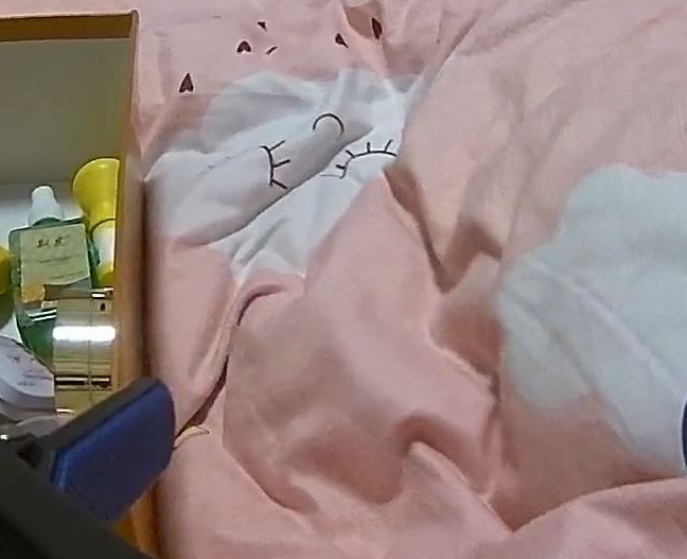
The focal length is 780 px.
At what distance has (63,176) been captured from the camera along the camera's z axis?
465 mm

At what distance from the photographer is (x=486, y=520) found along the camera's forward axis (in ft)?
0.849

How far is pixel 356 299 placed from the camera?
0.324 meters

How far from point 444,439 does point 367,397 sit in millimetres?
32

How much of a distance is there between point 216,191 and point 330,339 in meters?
0.145

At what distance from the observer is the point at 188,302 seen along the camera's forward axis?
37.6 cm

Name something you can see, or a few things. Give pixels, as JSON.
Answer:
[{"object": "pink duvet", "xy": [550, 143]}]

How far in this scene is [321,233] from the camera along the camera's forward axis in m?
0.417

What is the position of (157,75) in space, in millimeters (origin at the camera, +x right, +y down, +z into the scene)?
(-120, -126, 487)

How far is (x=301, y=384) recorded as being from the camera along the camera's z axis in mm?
312

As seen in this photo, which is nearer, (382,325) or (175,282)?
(382,325)

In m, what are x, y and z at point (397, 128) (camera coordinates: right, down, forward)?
(0.031, -0.087, 0.457)

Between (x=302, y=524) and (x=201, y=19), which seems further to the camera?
(x=201, y=19)

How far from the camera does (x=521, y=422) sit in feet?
0.841

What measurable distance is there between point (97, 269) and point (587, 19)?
11.28 inches

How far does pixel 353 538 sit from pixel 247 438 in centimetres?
6.6

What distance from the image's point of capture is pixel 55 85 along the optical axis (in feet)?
1.392

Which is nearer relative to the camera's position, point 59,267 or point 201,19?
point 59,267
